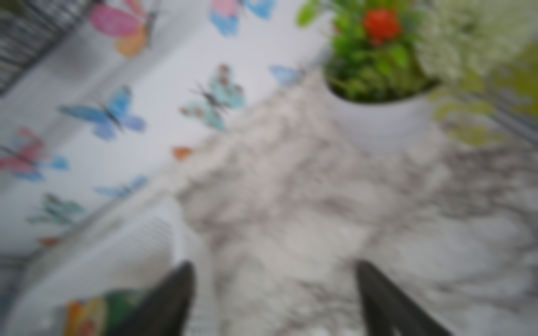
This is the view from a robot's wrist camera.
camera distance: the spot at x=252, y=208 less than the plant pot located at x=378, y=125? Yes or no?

No

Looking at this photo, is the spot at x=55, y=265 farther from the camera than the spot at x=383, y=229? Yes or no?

Yes

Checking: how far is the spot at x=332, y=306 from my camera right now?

211 mm

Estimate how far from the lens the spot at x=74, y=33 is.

296 mm

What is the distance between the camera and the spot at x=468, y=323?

165 mm

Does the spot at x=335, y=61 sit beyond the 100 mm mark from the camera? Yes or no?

Yes

